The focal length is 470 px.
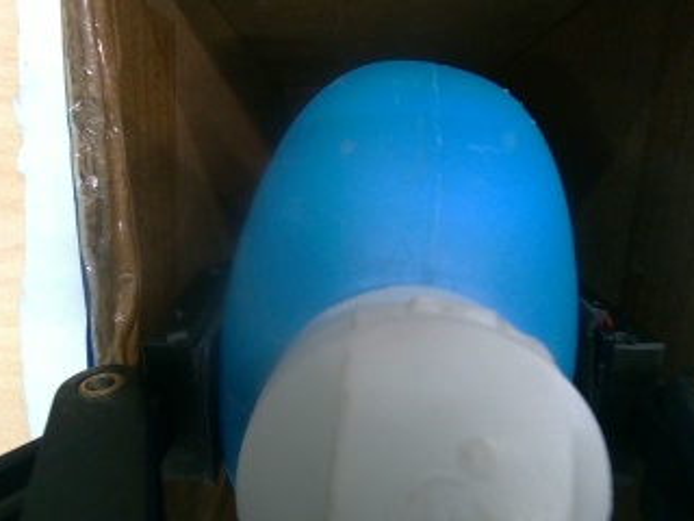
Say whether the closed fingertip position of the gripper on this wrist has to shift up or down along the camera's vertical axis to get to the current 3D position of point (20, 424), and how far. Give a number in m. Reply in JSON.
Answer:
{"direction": "down", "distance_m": 0.089}

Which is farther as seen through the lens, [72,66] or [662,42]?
[662,42]

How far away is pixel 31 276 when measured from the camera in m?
0.242

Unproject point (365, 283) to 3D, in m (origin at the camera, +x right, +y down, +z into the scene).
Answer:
(0.002, 0.003, 0.065)

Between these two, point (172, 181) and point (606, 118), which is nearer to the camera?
point (172, 181)

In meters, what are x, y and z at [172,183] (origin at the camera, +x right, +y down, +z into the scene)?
(-0.035, -0.015, 0.093)

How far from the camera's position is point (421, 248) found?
0.216 ft

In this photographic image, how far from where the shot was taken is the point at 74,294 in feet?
0.798

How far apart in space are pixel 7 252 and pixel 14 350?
0.057 meters

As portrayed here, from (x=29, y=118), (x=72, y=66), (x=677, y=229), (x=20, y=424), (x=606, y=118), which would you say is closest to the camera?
(x=72, y=66)

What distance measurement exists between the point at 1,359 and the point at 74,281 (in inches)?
2.97

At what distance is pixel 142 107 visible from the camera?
0.078 meters

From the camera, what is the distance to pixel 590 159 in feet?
0.378

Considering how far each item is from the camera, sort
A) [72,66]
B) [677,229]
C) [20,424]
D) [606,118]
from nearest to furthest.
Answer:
[72,66], [677,229], [606,118], [20,424]

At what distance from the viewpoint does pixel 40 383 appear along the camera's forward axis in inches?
9.92

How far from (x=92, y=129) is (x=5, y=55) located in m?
0.238

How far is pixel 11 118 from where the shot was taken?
242mm

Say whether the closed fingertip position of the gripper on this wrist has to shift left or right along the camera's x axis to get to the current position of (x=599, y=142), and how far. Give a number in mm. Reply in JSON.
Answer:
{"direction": "right", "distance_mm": 55}

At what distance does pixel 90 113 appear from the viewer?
6.6 cm

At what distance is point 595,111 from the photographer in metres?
0.118

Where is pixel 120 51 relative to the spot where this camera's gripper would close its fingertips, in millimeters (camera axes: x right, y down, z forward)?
(-40, -39, -44)

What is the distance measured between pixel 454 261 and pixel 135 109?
0.183 feet

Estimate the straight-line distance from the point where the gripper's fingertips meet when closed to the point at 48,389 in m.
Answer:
0.228

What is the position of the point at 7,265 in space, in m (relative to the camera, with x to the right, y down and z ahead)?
(-0.189, 0.003, 0.255)

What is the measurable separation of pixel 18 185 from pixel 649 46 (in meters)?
0.283
